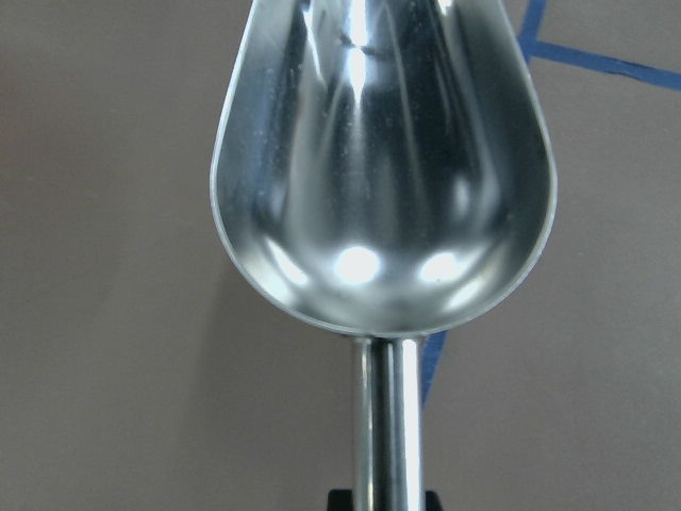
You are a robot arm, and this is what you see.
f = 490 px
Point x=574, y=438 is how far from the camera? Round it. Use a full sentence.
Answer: The z-distance from the camera to point x=574, y=438 is 25 cm.
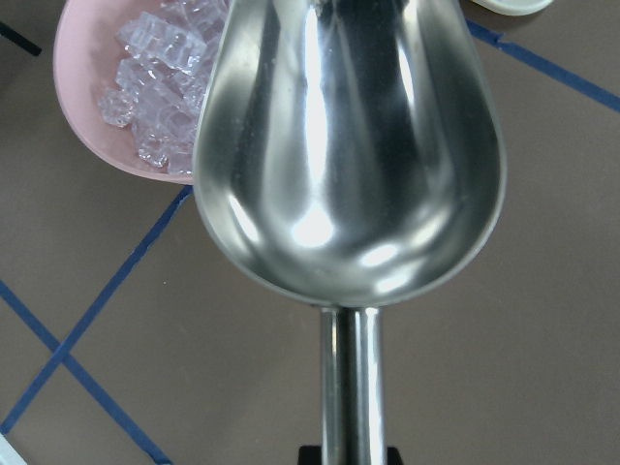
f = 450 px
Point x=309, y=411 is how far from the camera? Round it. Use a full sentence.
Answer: The z-distance from the camera to point x=309, y=411 is 31 cm.
